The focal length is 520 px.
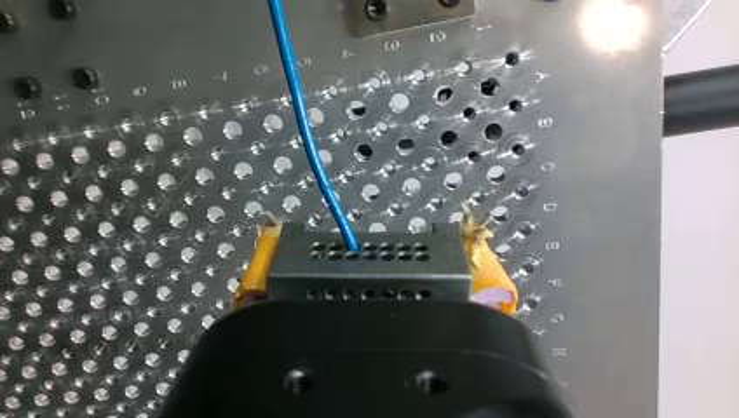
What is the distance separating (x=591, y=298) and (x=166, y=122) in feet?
0.778

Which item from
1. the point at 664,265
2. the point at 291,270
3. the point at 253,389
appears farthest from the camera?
the point at 664,265

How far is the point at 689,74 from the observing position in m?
0.260

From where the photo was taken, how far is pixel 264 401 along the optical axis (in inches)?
2.75

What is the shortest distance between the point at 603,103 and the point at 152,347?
270mm

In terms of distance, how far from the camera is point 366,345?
0.264 feet

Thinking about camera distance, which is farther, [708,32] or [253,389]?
[708,32]

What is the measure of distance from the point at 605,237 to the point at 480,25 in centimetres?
12.5

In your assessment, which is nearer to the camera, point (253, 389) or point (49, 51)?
point (253, 389)

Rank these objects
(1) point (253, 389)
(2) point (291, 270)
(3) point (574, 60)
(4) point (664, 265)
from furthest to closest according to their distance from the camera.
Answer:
(4) point (664, 265)
(3) point (574, 60)
(2) point (291, 270)
(1) point (253, 389)

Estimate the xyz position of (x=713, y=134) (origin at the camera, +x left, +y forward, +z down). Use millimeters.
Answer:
(-177, 273, -46)

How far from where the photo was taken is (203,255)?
277 mm

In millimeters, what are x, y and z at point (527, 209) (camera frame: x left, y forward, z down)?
(-80, 270, -7)

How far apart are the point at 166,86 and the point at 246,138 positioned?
0.144 feet

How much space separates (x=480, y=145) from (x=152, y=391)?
232mm

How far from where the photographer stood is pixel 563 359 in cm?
29.8

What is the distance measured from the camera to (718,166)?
0.277 meters

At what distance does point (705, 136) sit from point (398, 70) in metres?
0.165

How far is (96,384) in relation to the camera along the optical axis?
30.9cm

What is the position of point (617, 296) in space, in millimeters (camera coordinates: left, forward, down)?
(-132, 282, 39)

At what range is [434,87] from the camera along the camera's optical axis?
0.251 m

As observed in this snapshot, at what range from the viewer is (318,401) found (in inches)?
2.76

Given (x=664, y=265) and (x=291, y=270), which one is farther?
(x=664, y=265)
